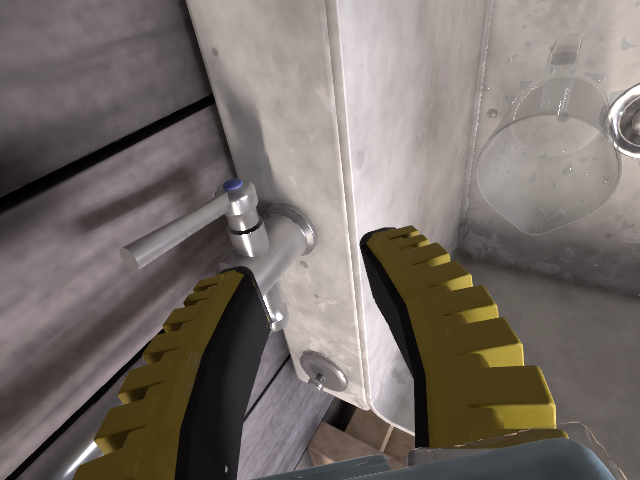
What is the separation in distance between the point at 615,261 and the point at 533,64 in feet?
0.967

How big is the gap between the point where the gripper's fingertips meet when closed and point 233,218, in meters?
0.139

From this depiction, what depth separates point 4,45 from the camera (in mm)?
183

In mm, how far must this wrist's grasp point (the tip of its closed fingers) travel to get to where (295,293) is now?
259

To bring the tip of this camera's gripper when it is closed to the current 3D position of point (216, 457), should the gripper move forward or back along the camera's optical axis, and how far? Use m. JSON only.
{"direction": "back", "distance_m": 0.054}

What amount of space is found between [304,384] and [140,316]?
1.137 ft

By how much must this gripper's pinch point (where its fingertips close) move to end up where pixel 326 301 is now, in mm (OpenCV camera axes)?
(9, 43, 235)

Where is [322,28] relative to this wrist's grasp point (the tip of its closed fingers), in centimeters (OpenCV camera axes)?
(0.4, -13.8, 7.4)

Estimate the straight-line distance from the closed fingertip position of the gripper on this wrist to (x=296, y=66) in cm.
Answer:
16.0

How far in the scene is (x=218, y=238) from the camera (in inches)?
13.45

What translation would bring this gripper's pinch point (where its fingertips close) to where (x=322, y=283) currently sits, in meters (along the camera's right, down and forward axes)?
(0.005, 0.024, 0.220)

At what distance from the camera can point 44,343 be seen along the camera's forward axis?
0.758 ft

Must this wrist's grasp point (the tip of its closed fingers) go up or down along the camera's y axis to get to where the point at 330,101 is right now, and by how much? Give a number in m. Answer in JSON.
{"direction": "up", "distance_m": 0.106}

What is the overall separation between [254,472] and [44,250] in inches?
16.44

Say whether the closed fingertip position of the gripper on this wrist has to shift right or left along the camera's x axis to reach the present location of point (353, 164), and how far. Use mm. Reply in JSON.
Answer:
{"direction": "right", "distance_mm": 26}

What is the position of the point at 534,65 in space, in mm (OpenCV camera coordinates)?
(247, -201, 432)

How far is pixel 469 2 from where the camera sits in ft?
1.229

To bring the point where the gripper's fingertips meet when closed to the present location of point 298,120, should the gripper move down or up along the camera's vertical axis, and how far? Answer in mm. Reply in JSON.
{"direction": "up", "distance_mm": 100}

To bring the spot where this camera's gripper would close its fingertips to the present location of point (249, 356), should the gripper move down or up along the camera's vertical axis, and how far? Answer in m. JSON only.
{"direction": "down", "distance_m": 0.020}

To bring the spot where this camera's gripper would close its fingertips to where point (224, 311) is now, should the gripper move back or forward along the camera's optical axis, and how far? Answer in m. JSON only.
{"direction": "back", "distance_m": 0.023}
